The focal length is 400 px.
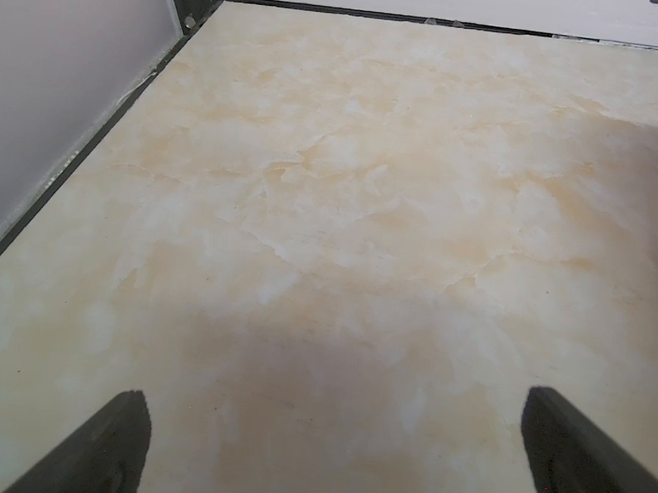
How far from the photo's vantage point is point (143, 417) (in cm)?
10.1

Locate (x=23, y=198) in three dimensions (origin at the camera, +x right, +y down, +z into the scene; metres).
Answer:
(-0.215, -0.033, 0.278)

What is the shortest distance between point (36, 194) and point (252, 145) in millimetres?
160

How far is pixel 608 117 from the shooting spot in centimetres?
29.3

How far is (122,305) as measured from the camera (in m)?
0.204

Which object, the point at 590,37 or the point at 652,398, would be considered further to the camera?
the point at 590,37

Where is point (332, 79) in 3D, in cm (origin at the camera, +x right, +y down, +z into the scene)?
(0.3, -12.9, 31.3)

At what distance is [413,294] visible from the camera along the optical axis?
209 millimetres

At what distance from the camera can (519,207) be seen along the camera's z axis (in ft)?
0.789

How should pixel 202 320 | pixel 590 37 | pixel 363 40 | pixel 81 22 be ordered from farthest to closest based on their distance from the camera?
1. pixel 590 37
2. pixel 363 40
3. pixel 81 22
4. pixel 202 320

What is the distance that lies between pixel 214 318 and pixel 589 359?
177mm

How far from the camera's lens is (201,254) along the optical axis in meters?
0.220

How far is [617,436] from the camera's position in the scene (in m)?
0.175

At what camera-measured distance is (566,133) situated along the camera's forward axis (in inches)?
11.06

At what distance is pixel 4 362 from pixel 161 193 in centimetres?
10.7

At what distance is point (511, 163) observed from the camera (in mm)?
263

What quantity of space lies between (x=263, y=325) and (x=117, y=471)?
0.109m

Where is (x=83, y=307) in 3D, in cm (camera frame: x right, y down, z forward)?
(-12.2, 2.7, 20.2)

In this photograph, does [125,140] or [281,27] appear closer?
[125,140]

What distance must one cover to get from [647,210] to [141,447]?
0.930 ft

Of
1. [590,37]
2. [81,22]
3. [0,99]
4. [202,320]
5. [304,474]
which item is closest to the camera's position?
[304,474]

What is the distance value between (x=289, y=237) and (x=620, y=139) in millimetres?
246
